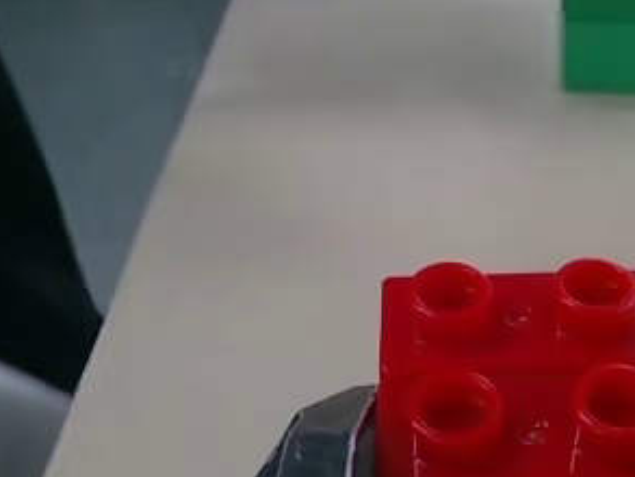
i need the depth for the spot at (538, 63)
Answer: approximately 21.2 cm
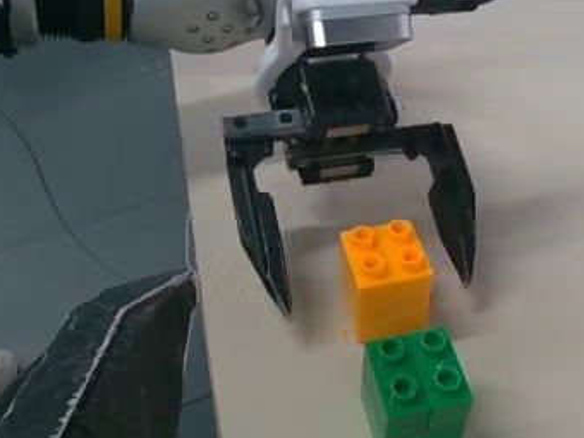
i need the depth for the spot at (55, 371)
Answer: approximately 7.0 cm
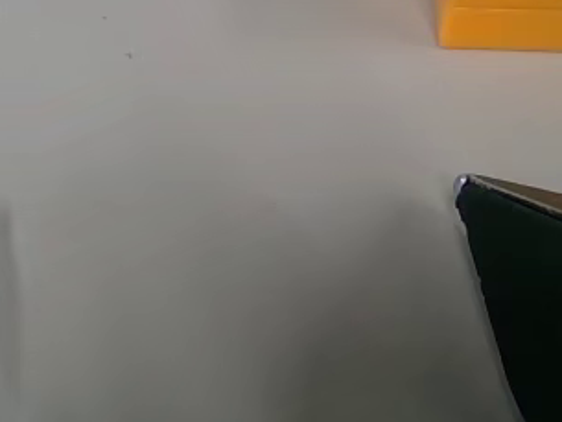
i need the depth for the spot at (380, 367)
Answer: approximately 9.8 cm
